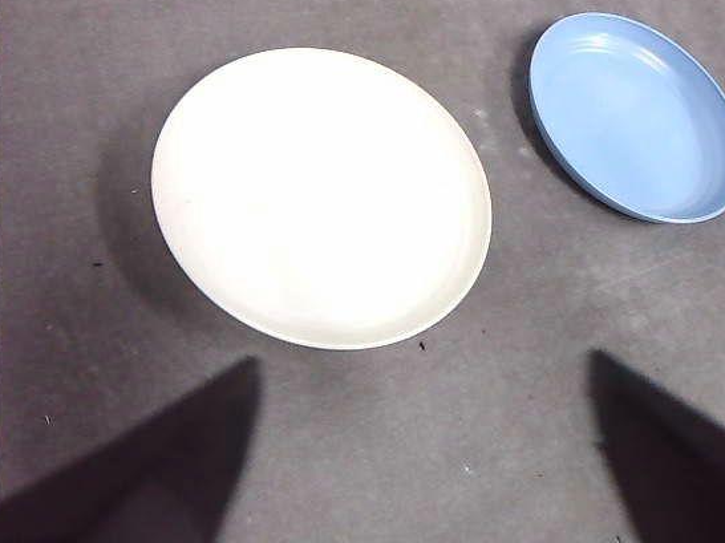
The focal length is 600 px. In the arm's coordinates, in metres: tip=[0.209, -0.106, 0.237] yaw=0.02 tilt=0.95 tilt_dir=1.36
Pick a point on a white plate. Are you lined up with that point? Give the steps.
White plate: pixel (323, 199)
Spot straight below the gripper: (301, 507)
Error right in the image ~ -0.006 m (measured parallel to the ground, though from here the point appears right of the landing spot)
Error up in the image ~ 0.175 m
Image right, in the arm's axes = (cos(yaw), sin(yaw)) = (cos(0.02), sin(0.02)) = (1.000, 0.020)
Image up, in the arm's axes = (-sin(yaw), cos(yaw)) = (-0.020, 1.000)
Move = error right * image right + error up * image up = -0.006 * (1.000, 0.020) + 0.175 * (-0.020, 1.000) = (-0.009, 0.175) m
Goal = tip + move = (0.209, -0.106) + (-0.009, 0.175) = (0.200, 0.069) m
Length of the move = sqrt((-0.009)**2 + 0.175**2) = 0.175 m
Lined up (within 0.02 m)? 0.175 >= 0.02, so no
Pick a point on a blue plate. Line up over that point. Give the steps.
Blue plate: pixel (636, 117)
Spot straight below the gripper: (301, 507)
Error right in the image ~ 0.246 m
Error up in the image ~ 0.304 m
Image right, in the arm's axes = (cos(yaw), sin(yaw)) = (cos(0.02), sin(0.02)) = (1.000, 0.020)
Image up, in the arm's axes = (-sin(yaw), cos(yaw)) = (-0.020, 1.000)
Move = error right * image right + error up * image up = 0.246 * (1.000, 0.020) + 0.304 * (-0.020, 1.000) = (0.240, 0.309) m
Goal = tip + move = (0.209, -0.106) + (0.240, 0.309) = (0.449, 0.203) m
Length of the move = sqrt(0.240**2 + 0.309**2) = 0.391 m
Lined up before moving (within 0.02 m)? 0.391 >= 0.02, so no
